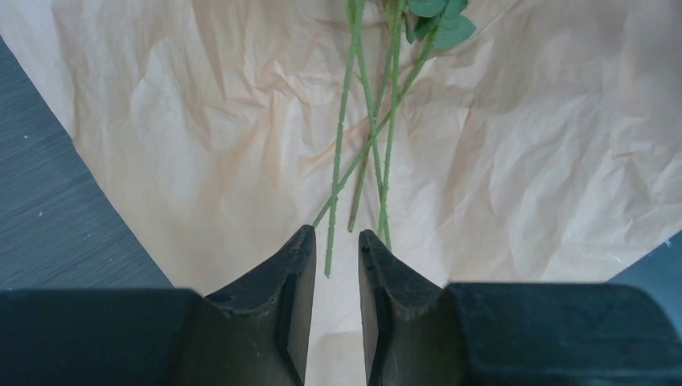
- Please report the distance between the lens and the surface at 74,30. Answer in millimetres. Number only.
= 332
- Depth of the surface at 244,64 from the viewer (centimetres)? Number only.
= 35
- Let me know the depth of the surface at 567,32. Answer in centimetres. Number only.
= 35
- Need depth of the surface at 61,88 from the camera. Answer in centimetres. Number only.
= 32
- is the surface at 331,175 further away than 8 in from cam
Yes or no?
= yes
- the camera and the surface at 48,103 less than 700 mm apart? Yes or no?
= yes
